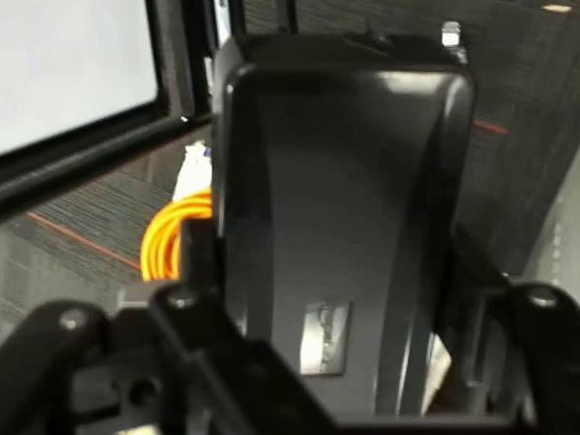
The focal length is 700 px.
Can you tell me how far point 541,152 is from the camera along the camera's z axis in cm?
131.6

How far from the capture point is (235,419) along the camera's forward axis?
0.089 m

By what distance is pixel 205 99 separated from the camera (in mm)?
844

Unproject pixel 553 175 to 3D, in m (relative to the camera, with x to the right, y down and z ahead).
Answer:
(0.456, -0.077, 1.320)

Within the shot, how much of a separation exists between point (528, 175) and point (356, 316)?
124.6 cm

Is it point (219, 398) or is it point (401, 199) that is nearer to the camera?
point (219, 398)

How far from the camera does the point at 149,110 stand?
76.2 cm

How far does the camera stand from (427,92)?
0.139 metres

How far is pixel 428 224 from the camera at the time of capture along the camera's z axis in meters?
0.151

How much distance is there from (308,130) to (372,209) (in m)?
0.022

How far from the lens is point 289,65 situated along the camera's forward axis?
134mm

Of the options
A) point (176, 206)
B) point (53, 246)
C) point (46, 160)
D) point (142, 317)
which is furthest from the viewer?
point (53, 246)

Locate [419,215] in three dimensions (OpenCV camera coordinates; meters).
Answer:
(0.026, -0.001, 0.150)

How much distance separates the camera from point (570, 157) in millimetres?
1302

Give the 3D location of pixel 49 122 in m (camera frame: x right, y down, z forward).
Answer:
(-0.216, -0.086, 0.609)

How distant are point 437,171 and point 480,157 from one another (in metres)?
1.247

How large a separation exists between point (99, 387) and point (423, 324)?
7.7 cm

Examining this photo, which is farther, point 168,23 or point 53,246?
point 53,246

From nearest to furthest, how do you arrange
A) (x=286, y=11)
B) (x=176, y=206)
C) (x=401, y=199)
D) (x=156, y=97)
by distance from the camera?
1. (x=401, y=199)
2. (x=156, y=97)
3. (x=286, y=11)
4. (x=176, y=206)

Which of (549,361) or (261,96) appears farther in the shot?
(261,96)

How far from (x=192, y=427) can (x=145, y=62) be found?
67.9 cm

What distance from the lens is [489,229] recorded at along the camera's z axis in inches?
54.47
